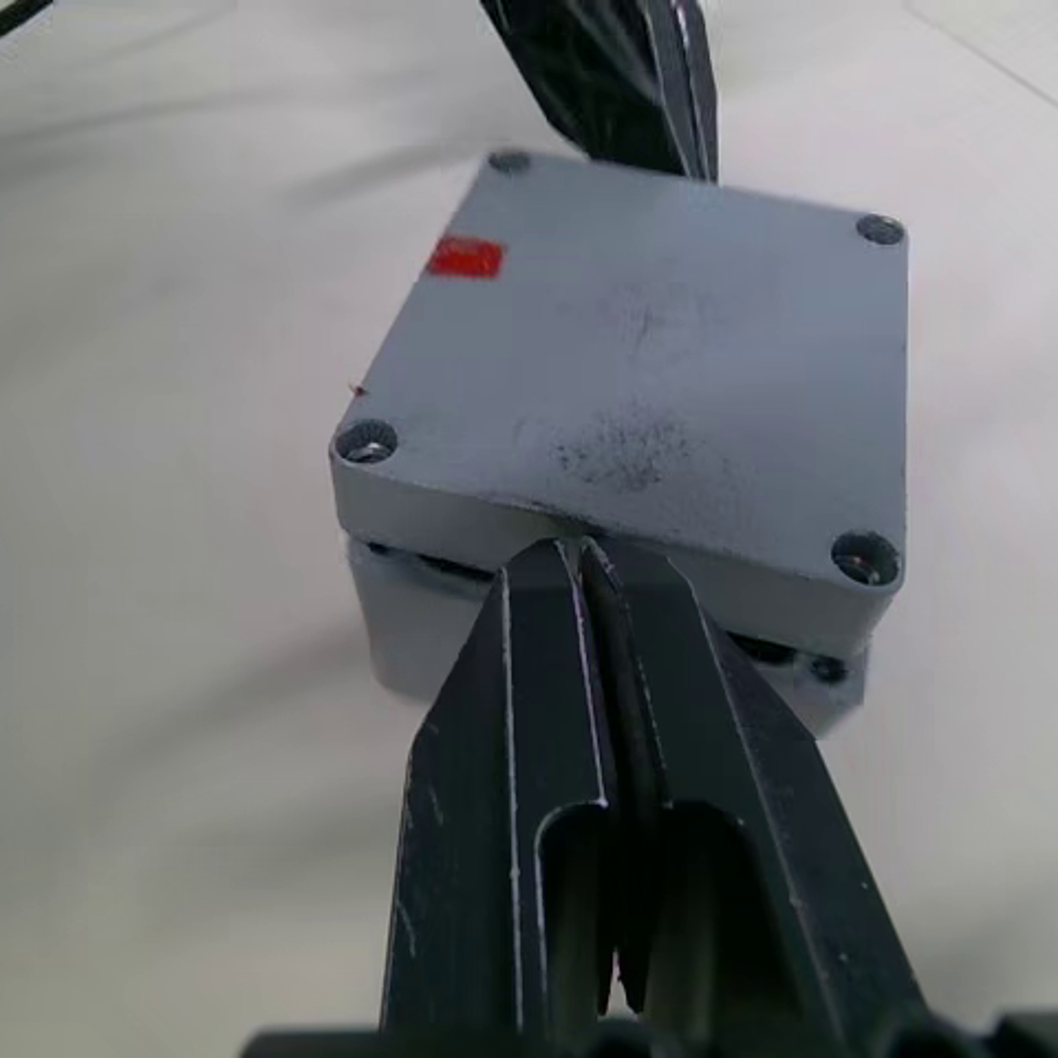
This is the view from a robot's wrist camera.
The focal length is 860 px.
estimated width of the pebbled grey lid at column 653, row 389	6.7 cm
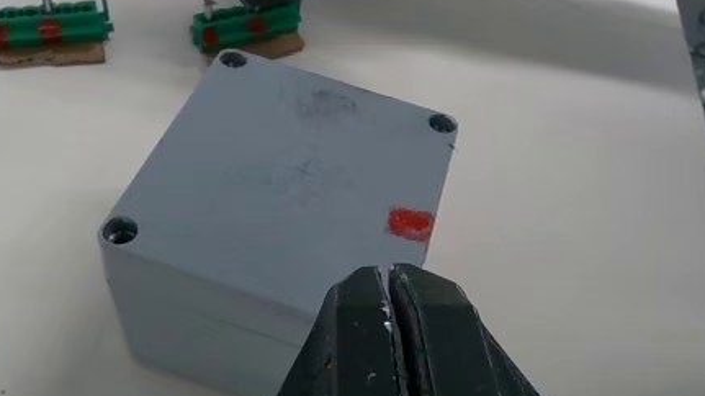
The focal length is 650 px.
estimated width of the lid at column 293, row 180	7.1 cm
